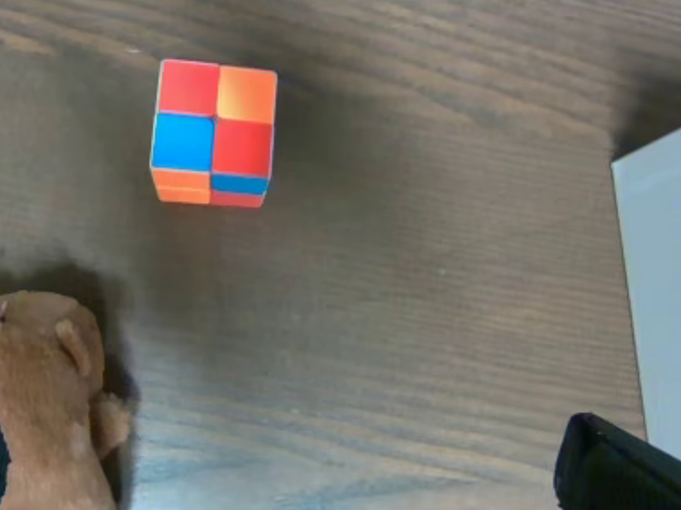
width check, the cube located at column 209, row 157 vs 7.5 centimetres: is it wider
Write 1 for yes and 0 for no.
Answer:
0
Please tell me the depth of the brown plush toy located at column 6, row 361 as seen from the camera.
Answer:
19.3 centimetres
What distance is there between the cube located at column 209, row 157 and the brown plush toy located at column 6, row 361?
Answer:
10.7 centimetres
What distance is the cube located at column 209, row 157 from the camera at?
Answer:
24.0 centimetres
